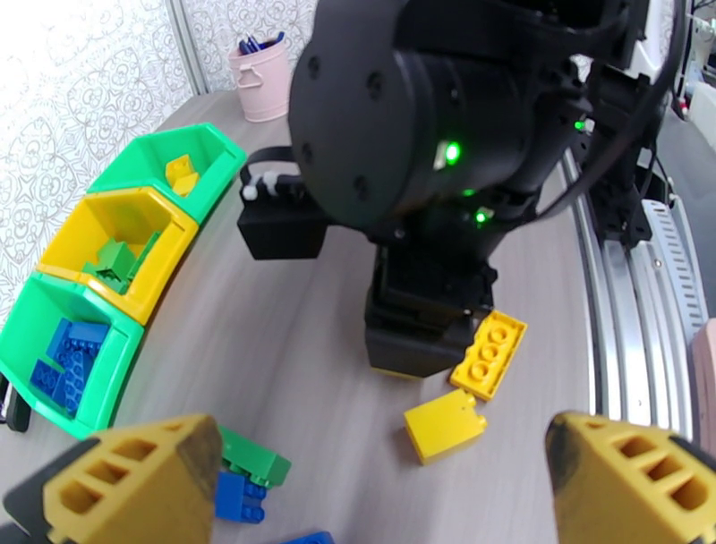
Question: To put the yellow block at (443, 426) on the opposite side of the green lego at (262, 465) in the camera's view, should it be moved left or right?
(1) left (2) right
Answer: 1

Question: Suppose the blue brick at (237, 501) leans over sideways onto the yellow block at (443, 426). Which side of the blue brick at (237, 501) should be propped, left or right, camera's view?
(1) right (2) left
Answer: 1

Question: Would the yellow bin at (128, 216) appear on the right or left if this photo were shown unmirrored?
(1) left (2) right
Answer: 1

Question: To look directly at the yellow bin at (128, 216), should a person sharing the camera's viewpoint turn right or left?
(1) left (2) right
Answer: 1

